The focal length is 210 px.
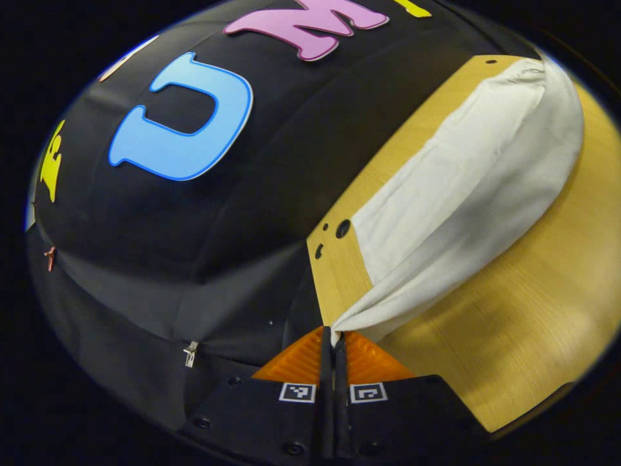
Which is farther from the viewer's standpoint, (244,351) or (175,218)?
(244,351)

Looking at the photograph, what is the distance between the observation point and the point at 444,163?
0.302m

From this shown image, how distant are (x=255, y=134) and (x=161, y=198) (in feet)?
0.942

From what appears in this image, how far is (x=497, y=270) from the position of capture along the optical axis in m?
0.162

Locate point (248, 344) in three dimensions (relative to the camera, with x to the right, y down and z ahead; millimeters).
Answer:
(-214, 405, 561)

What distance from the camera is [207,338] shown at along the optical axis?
51.9 cm

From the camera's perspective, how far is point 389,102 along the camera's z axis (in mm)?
393

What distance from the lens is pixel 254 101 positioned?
33.5cm

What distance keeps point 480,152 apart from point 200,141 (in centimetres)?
53.6

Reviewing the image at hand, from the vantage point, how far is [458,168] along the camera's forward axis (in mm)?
269

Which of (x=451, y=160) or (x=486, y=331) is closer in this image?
(x=486, y=331)

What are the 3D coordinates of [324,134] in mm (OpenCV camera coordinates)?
(26, -258, 431)

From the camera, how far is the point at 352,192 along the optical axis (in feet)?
1.808

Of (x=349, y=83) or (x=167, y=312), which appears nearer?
(x=349, y=83)

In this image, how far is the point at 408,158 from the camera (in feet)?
1.346

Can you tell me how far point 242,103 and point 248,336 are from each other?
0.722 m

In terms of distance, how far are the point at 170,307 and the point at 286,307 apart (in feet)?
1.306

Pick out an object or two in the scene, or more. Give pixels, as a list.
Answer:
- white trousers (470, 187)
- wooden table (542, 324)
